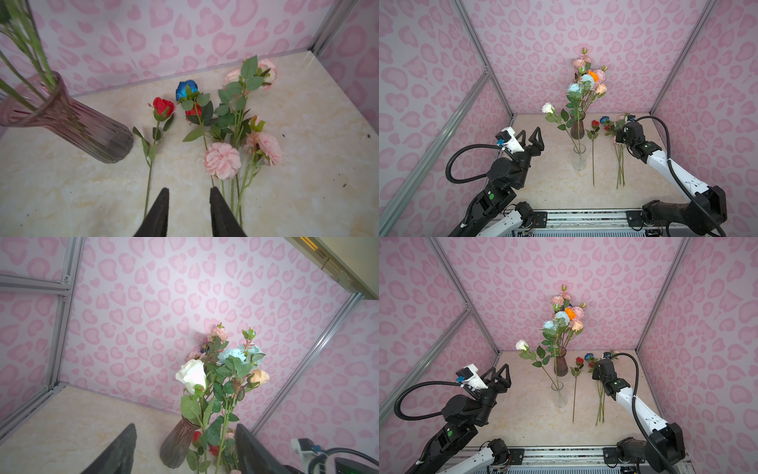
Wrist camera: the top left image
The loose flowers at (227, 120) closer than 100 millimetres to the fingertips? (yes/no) No.
